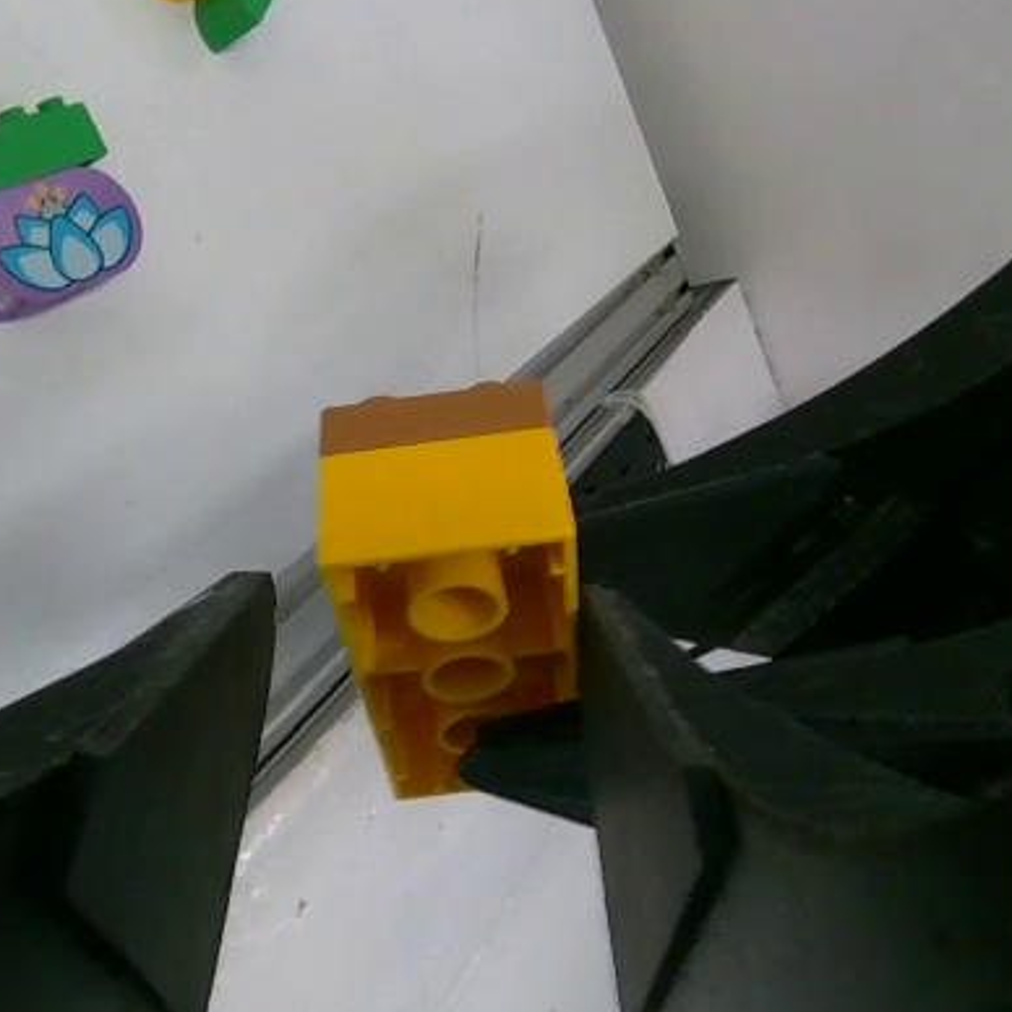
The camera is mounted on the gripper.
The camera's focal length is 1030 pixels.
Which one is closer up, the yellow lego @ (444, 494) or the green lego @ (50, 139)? The yellow lego, I think.
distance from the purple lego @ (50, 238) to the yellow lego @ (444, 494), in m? Looks like 0.260 m.
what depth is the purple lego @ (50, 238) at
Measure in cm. Approximately 33.8 cm.
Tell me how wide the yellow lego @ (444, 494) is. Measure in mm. Approximately 31 mm.
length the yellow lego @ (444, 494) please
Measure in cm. Approximately 4.9 cm.
